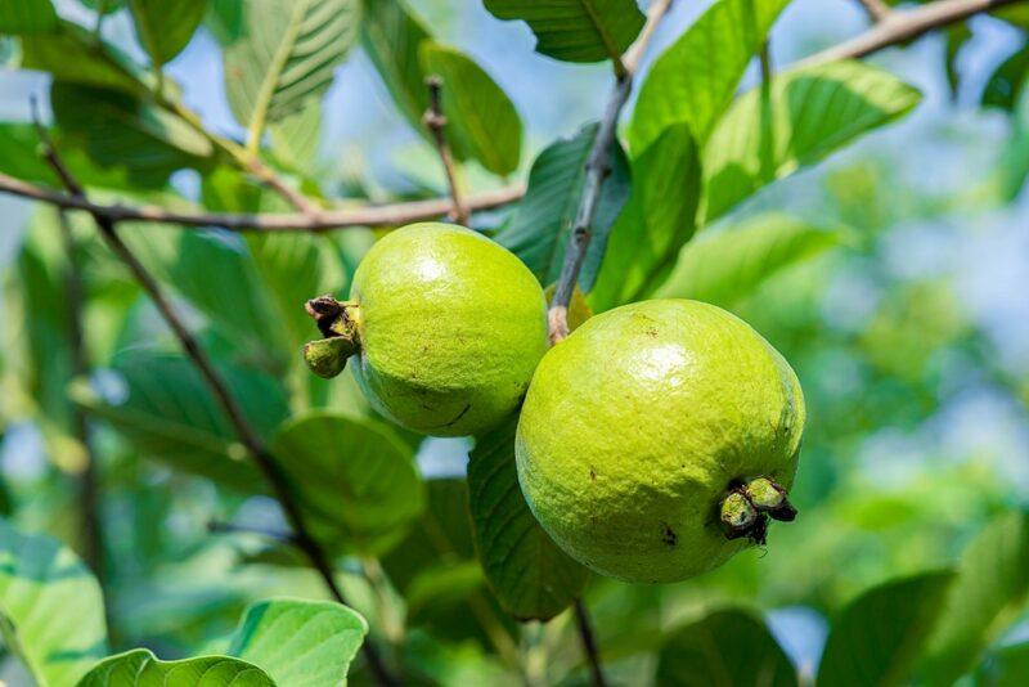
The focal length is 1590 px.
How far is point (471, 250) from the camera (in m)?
0.37
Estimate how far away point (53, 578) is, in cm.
43.6
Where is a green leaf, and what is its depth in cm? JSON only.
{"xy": [796, 125], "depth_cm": 47.6}
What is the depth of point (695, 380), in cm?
34.5
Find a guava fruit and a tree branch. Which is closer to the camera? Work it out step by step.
Guava fruit: at (660, 439), depth: about 34.2 cm
Tree branch: at (444, 147), depth: about 44.4 cm
Depths: 34.2 < 44.4
Closer: guava fruit
